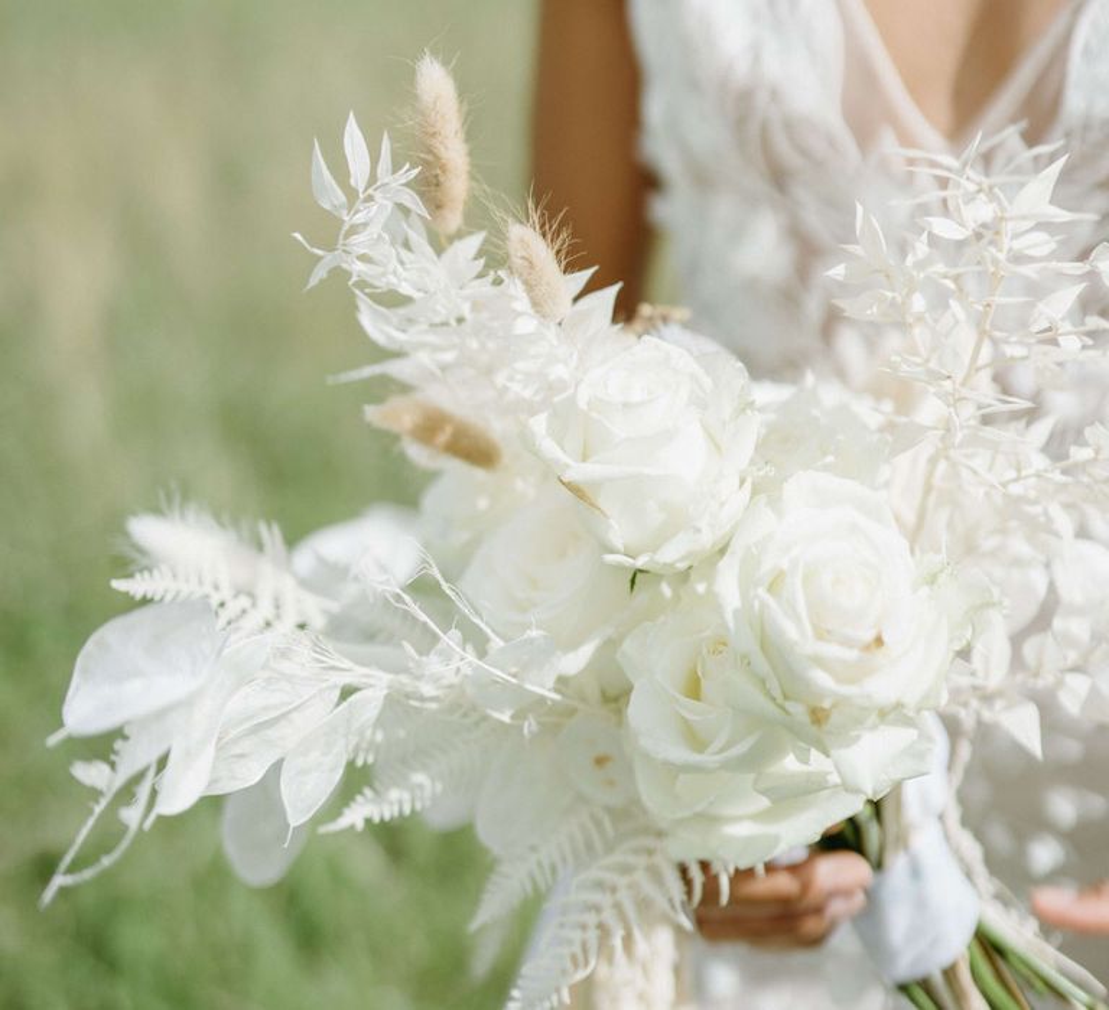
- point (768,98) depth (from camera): 91.4 cm
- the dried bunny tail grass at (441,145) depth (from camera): 67.6 cm
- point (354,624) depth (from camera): 77.5 cm
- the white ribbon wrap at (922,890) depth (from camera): 76.1 cm
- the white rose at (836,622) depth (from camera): 63.1 cm
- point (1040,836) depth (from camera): 88.9 cm
